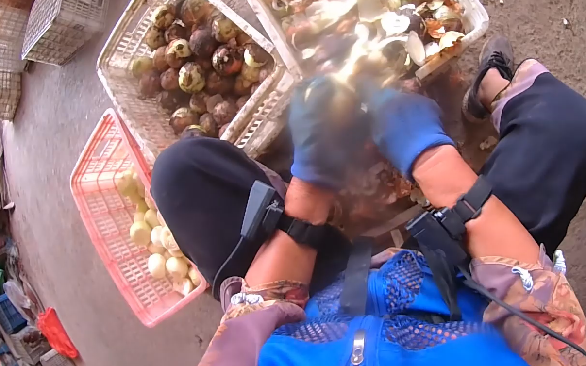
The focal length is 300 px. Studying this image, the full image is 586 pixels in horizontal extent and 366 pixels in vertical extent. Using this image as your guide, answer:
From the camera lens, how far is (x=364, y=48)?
1.436 feet

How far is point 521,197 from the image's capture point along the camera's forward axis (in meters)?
0.270

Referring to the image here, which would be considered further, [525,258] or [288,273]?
[288,273]

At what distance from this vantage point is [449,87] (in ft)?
2.065

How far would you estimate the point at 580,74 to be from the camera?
0.474 meters

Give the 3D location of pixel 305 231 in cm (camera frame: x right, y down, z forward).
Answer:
(1.5, 5.8, 36.0)

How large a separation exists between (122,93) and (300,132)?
0.587 metres

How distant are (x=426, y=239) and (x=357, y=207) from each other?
0.450 m

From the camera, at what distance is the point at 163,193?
0.369m

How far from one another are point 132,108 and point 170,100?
0.115 meters

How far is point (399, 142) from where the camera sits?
0.322 meters

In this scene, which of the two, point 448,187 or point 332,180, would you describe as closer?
point 448,187

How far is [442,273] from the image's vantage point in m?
0.315

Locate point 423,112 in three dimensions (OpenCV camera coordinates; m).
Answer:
(0.149, -0.081, 0.313)

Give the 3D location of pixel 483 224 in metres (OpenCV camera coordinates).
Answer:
(0.193, 0.047, 0.260)

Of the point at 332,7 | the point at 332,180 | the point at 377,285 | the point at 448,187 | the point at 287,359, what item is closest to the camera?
the point at 287,359

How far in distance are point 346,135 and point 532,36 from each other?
646mm

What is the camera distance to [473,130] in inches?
24.34

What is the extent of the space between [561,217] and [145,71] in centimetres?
94.1

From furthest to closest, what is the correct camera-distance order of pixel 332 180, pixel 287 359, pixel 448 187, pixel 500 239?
pixel 332 180, pixel 448 187, pixel 500 239, pixel 287 359

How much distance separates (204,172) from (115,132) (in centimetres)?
55.2

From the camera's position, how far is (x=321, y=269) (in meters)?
0.457

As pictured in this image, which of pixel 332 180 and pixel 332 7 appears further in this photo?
pixel 332 7
